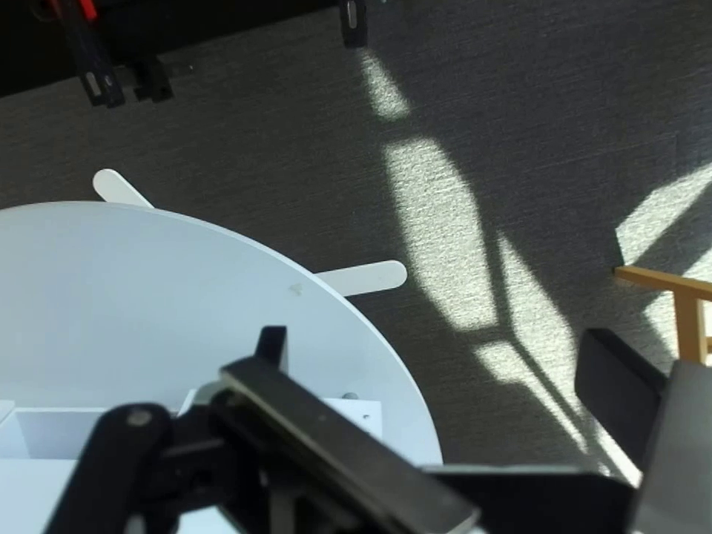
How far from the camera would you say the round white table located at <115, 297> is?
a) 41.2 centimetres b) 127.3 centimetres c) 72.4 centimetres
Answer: c)
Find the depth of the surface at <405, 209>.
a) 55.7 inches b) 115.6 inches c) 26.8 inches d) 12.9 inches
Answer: a)
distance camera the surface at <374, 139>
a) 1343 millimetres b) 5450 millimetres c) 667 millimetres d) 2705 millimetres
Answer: a)
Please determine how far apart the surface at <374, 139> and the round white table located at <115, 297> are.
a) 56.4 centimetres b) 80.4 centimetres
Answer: b)
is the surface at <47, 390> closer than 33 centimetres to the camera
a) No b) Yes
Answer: a)
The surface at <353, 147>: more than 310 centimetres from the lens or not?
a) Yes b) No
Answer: b)
